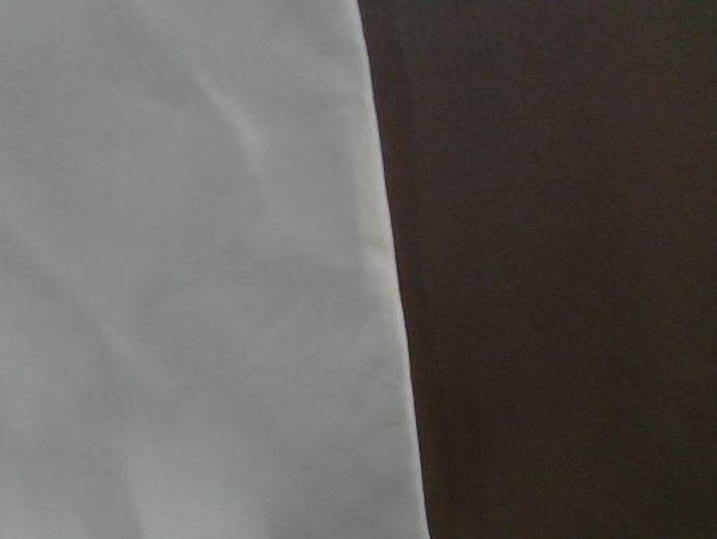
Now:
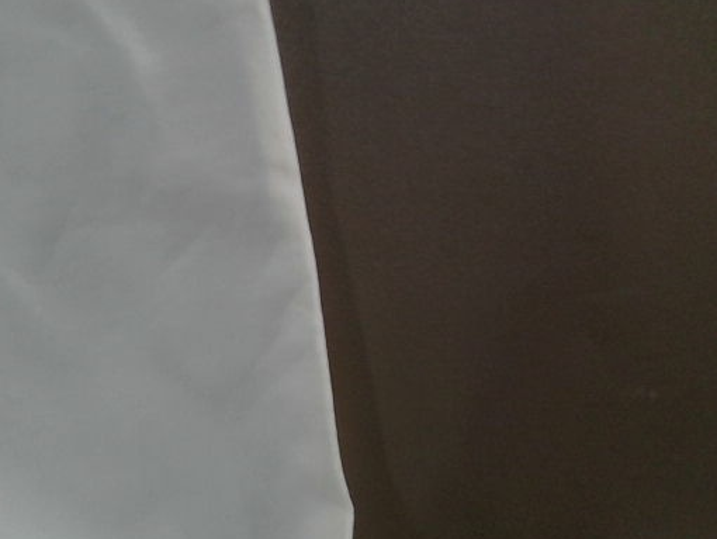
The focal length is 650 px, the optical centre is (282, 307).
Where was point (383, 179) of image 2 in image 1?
[473, 259]
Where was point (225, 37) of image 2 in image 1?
[330, 121]
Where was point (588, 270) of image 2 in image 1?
[668, 355]
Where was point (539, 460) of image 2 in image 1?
[615, 536]
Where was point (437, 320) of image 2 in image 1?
[521, 395]
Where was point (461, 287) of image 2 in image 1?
[545, 365]
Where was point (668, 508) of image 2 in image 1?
out of view
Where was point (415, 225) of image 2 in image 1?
[502, 304]
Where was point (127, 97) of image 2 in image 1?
[234, 172]
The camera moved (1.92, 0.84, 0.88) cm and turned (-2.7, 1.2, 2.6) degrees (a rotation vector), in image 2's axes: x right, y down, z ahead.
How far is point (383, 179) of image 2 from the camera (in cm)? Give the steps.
Match in image 1: (473, 259)
Lens distortion: small
Without the rotation = (473, 259) rotated by (2.7, -1.2, -2.6) degrees = (456, 220)
Parallax in x = 456 − 383 = 73 px
Pixels from centre = 456 − 282 = 174 px
Depth = (focal length × move right − pixels from centre × move ahead) ÷ parallax = (650 × 1.92 − 174 × 0.88) ÷ 73 = (1248 − 153.12) ÷ 73 = 1094.88 ÷ 73 = 15.0 cm
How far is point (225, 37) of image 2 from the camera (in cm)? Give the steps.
Match in image 1: (330, 121)
Lens distortion: small
Without the rotation = (330, 121) rotated by (2.7, -1.2, -2.6) degrees = (308, 86)
Parallax in x = 308 − 225 = 83 px
Pixels from centre = 308 − 282 = 26 px
Depth = (focal length × move right − pixels from centre × move ahead) ÷ parallax = (650 × 1.92 − 26 × 0.88) ÷ 83 = (1248 − 22.88) ÷ 83 = 1225.12 ÷ 83 = 14.8 cm
